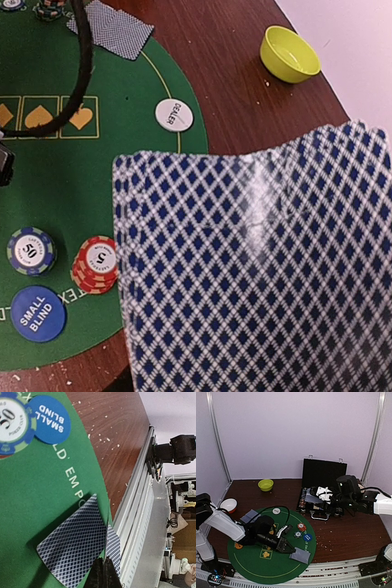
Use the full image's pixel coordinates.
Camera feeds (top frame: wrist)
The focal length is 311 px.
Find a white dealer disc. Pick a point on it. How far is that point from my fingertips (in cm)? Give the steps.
Where the fingertips would meet: pixel (246, 337), depth ≈ 9.2 cm
White dealer disc: pixel (174, 113), depth ≈ 36.3 cm
Forward = object depth - fingertip depth = 36.3 - 9.2 = 27.1 cm
Right of the fingertips ≈ -8.3 cm
Down from the fingertips ≈ -12.4 cm
Straight-line distance = √(forward² + right² + down²) = √(27.1² + (-8.3)² + (-12.4)²) = 30.9 cm
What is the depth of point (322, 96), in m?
0.559
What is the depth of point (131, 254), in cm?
6.2
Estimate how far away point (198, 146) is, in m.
0.363
